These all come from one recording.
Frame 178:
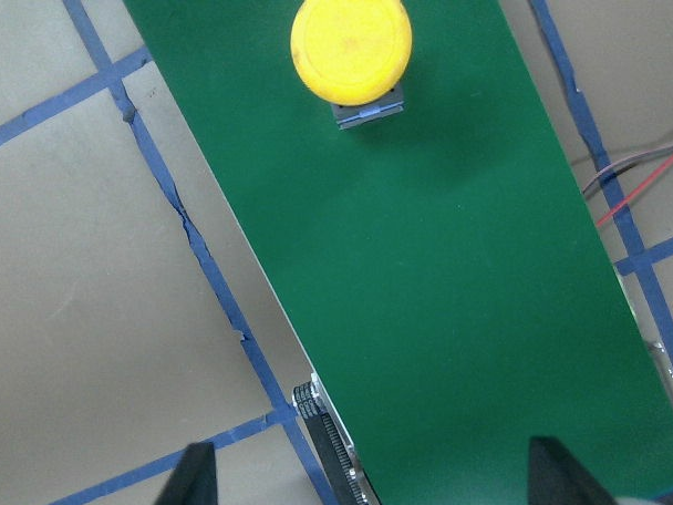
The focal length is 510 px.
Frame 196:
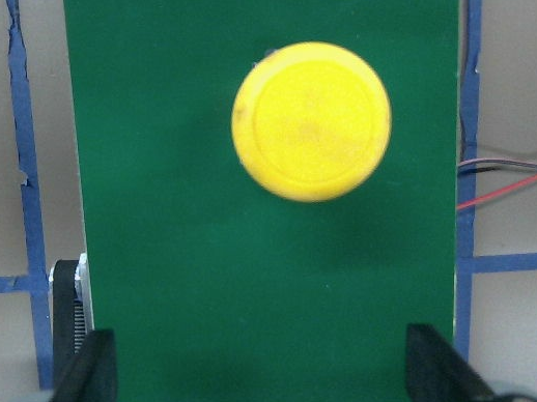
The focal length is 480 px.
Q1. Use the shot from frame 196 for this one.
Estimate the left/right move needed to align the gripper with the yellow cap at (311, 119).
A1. Right 0.7 inches

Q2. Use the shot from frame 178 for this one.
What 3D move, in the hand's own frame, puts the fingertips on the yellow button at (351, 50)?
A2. Left 0.2 inches, up 5.1 inches, forward 1.2 inches

